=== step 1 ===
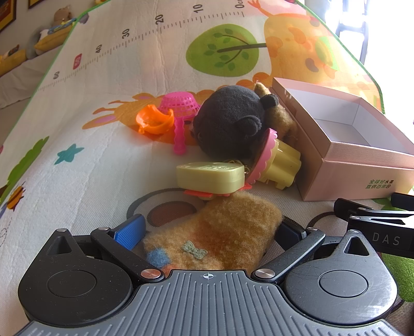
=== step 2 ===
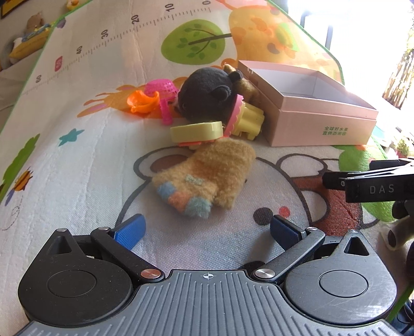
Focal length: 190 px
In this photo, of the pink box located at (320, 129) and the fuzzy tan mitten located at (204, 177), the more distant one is the pink box.
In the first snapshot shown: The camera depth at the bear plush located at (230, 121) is 17.0 cm.
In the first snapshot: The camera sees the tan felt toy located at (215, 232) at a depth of 13.0 cm.
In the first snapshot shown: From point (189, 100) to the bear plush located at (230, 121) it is 14.2 cm.
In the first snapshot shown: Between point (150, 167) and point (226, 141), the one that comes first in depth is point (226, 141).
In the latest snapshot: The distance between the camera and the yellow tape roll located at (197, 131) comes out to 19.4 cm.
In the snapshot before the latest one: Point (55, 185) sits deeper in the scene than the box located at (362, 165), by 3.2 cm.
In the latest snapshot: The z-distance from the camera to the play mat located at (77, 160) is 19.8 cm.
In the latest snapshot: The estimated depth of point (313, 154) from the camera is 22.4 cm.
